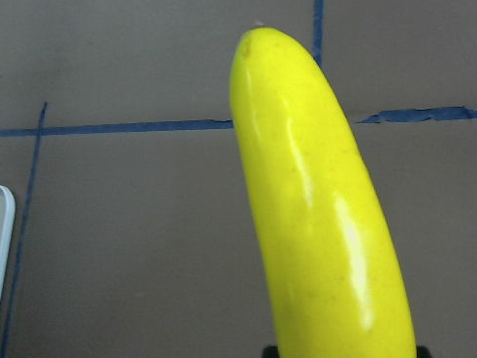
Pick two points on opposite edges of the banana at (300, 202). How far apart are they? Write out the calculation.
Actual size ≈ 3.9 cm
Opposite edges: (252, 212), (373, 188)
Apparent size = √((373 − 252)² + (212 − 188)²) = 123 px
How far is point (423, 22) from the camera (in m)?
0.36
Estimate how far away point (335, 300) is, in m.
0.12
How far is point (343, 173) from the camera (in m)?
0.14
